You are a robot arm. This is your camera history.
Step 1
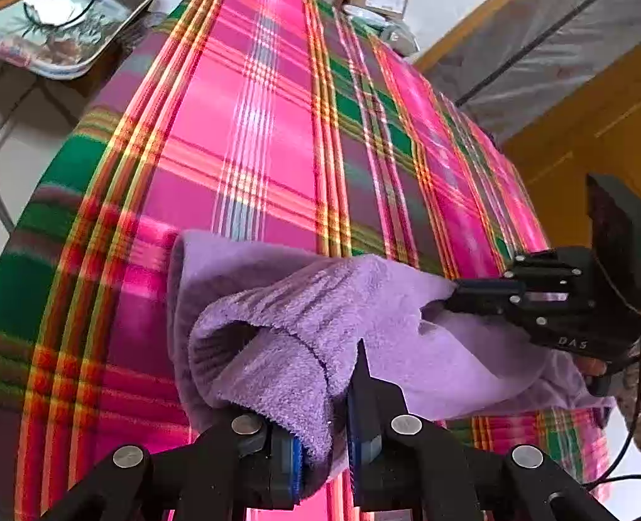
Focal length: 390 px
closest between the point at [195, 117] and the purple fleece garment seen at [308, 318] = The purple fleece garment seen at [308, 318].
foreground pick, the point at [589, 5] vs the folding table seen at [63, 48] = The folding table seen at [63, 48].
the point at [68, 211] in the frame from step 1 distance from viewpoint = 155 mm.
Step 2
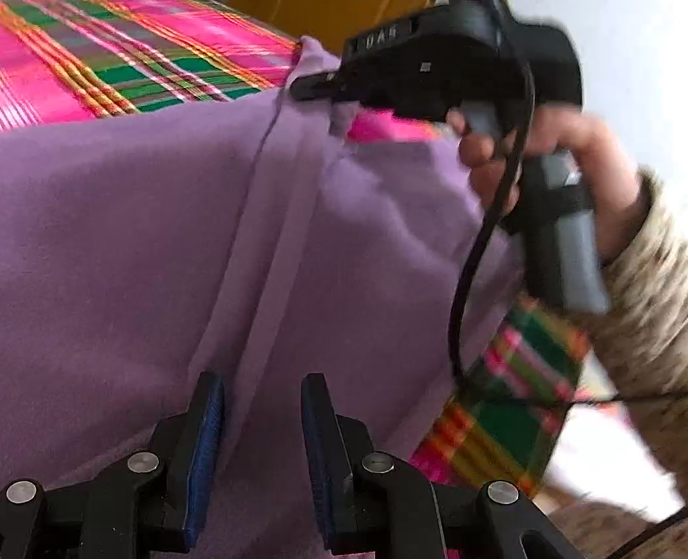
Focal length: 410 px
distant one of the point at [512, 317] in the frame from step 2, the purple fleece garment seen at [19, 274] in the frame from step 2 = The point at [512, 317] in the frame from step 2.
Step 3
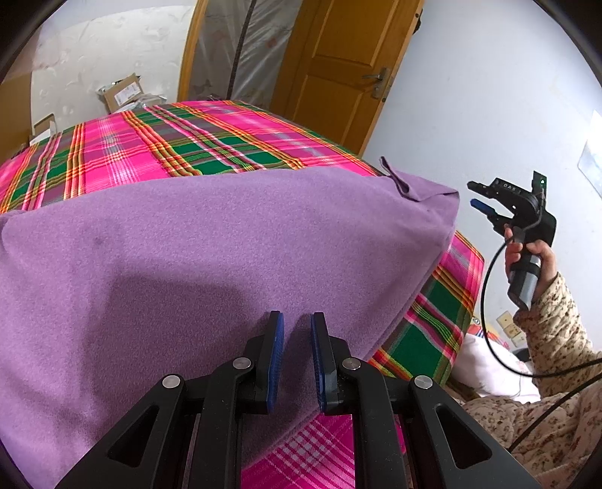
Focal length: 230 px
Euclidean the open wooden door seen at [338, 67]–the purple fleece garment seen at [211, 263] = 1459 mm.
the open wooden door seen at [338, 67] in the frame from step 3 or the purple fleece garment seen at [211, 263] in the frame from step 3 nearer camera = The purple fleece garment.
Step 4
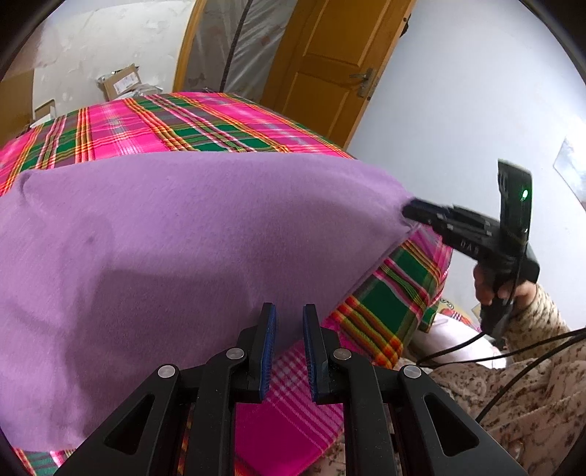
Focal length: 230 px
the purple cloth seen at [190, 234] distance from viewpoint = 142 mm.
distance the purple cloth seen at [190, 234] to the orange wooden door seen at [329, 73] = 1471 mm.
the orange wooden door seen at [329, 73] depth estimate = 1084 mm.
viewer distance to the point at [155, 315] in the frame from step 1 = 167 mm.
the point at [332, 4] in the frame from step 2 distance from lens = 1185 mm.
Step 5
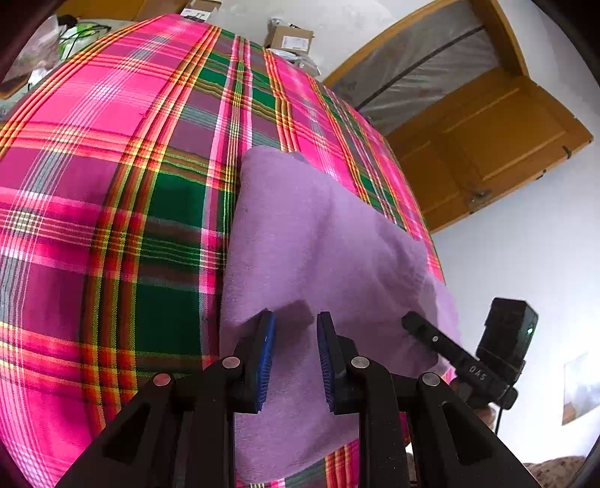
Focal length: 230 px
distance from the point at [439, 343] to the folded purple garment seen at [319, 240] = 165 mm.
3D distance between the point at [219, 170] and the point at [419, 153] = 1710 mm.
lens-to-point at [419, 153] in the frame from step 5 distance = 1416 mm.
